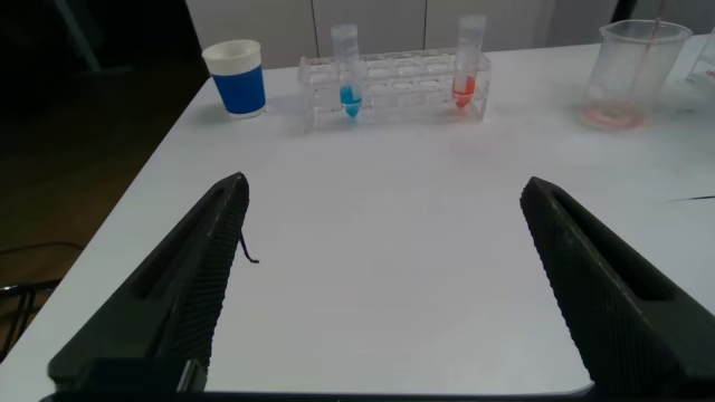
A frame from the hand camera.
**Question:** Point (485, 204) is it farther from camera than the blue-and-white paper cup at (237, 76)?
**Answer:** nope

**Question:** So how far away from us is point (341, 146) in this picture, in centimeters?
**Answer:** about 44.9 cm

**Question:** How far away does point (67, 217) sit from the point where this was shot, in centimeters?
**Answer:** about 159.7 cm

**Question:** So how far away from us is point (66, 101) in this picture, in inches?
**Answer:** about 102.8 in

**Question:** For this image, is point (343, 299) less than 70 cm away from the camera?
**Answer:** yep

